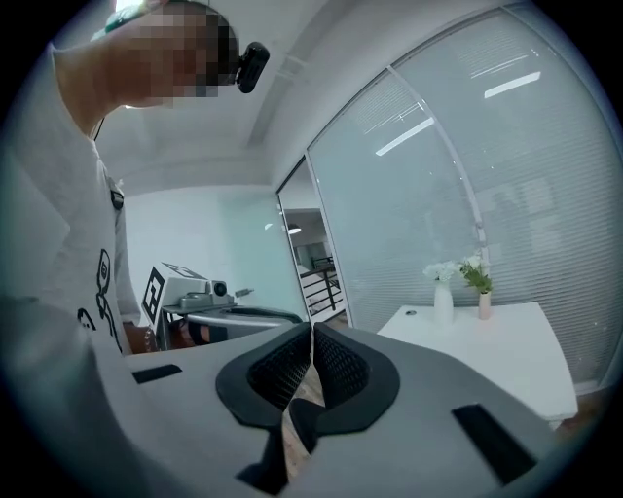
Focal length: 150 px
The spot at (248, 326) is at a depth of 0.106 metres.
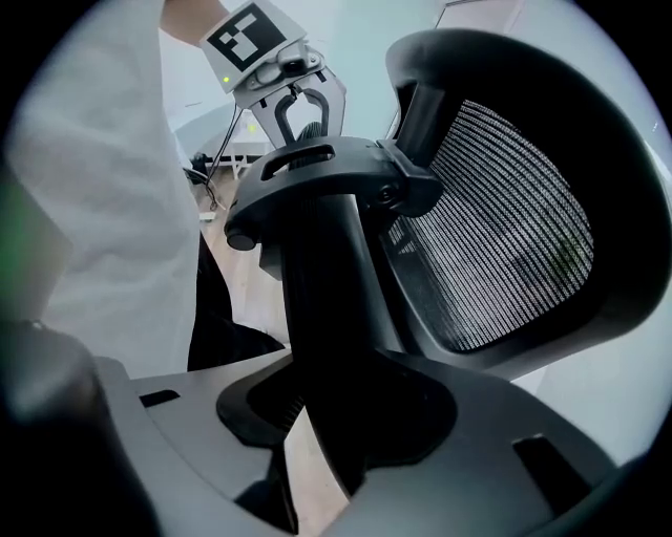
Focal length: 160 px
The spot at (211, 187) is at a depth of 1.157 metres.
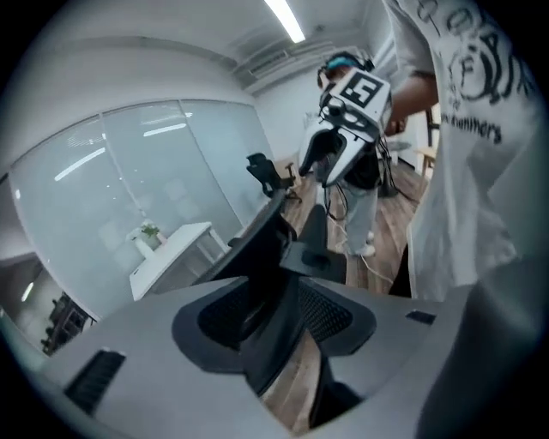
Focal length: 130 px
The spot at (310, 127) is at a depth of 0.207 metres.
